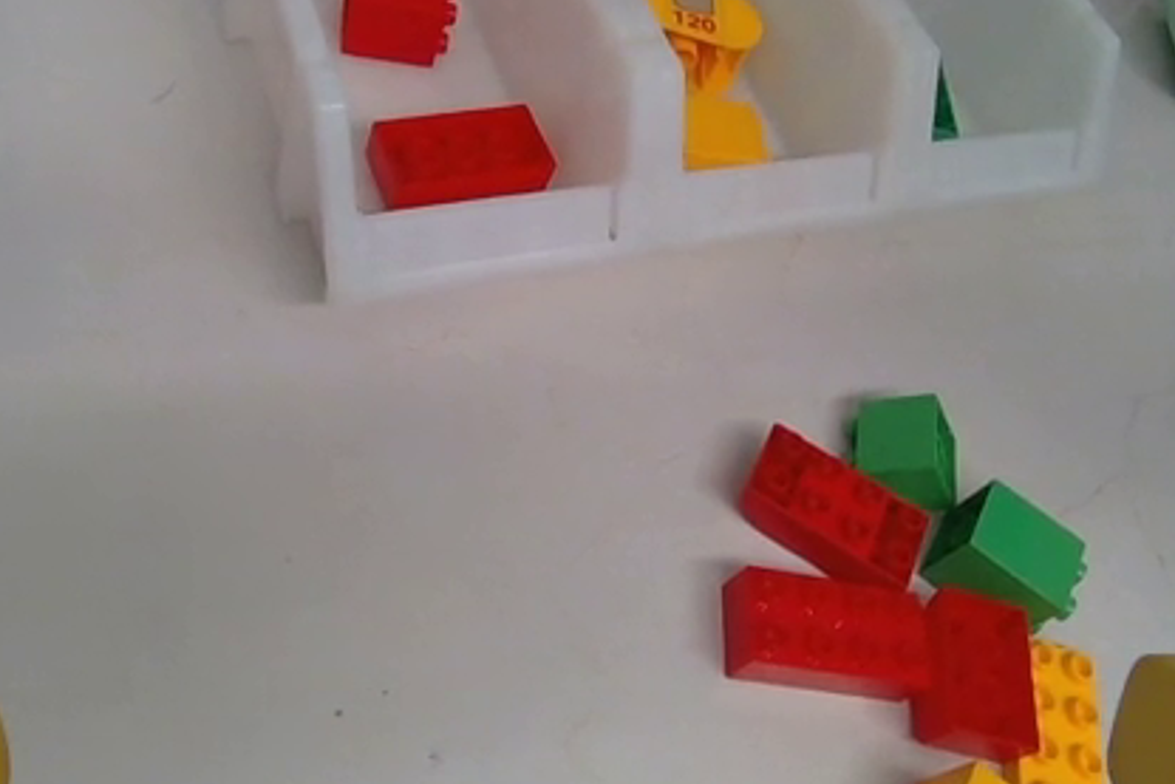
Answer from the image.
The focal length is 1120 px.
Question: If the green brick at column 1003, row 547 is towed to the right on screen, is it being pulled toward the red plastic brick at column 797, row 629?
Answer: No.

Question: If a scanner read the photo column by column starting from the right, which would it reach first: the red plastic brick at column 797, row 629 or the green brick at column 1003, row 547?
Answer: The green brick.

